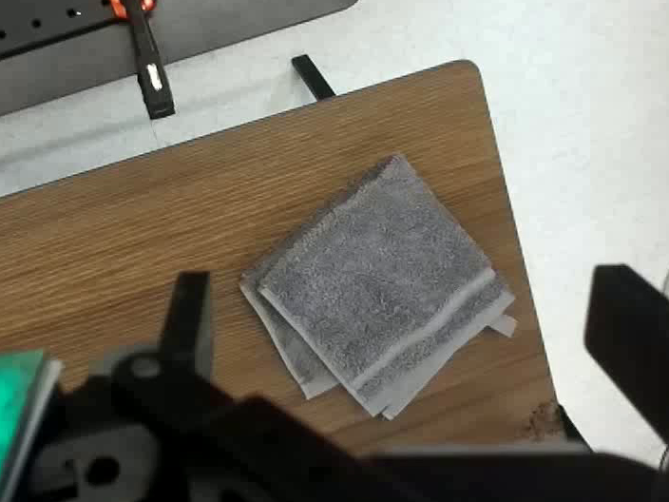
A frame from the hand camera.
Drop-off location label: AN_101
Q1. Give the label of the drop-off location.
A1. AN_101

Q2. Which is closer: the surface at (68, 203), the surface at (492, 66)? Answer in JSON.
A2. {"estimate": "surface at (68, 203)"}

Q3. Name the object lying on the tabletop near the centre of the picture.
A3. A folded towel

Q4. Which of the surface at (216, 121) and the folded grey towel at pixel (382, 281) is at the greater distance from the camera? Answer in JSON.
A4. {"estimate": "surface at (216, 121)"}

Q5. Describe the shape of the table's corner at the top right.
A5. Rounded

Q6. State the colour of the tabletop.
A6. The tabletop is brown.

